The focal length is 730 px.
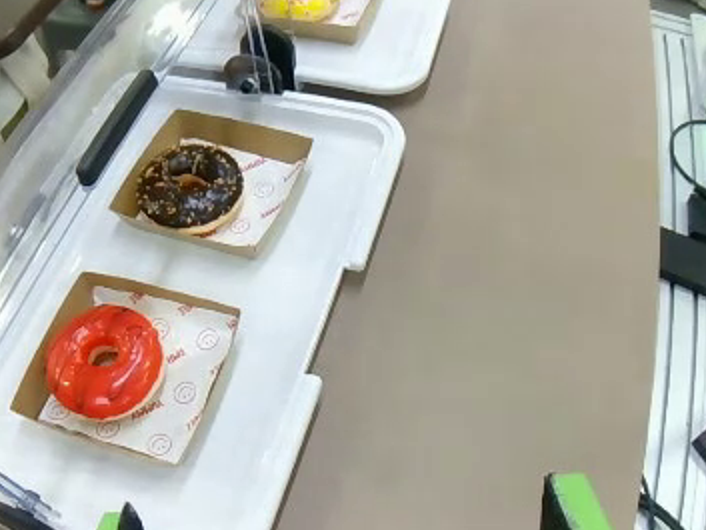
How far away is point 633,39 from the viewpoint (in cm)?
78.0

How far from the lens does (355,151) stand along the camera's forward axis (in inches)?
25.76

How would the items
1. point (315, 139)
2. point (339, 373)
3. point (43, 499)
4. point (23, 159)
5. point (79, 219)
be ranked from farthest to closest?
1. point (315, 139)
2. point (79, 219)
3. point (339, 373)
4. point (43, 499)
5. point (23, 159)

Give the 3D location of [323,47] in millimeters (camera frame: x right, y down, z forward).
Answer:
(-29, -230, 743)

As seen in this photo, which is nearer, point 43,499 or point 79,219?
point 43,499

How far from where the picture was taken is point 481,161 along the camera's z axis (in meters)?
0.666

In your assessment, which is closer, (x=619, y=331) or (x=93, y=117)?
(x=93, y=117)

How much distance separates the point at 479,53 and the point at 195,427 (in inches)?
19.59

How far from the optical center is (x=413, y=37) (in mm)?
754

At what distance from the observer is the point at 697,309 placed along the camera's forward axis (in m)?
0.745

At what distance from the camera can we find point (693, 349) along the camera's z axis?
72.1cm

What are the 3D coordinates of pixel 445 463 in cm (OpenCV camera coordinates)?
(6.8, 14.1, 50.5)

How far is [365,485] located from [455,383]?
0.344 ft

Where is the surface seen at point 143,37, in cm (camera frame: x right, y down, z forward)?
(-14.4, -16.1, 47.7)

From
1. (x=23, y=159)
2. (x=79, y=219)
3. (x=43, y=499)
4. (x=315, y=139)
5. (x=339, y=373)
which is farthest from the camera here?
(x=315, y=139)

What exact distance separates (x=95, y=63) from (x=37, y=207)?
12.9 cm

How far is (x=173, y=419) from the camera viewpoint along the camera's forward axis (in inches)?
19.87

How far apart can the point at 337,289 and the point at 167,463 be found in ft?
0.609

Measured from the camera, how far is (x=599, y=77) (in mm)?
738

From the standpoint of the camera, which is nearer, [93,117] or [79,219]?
[93,117]

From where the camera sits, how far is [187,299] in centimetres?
54.9

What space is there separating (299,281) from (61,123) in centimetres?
22.8

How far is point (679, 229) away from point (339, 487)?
1.773ft
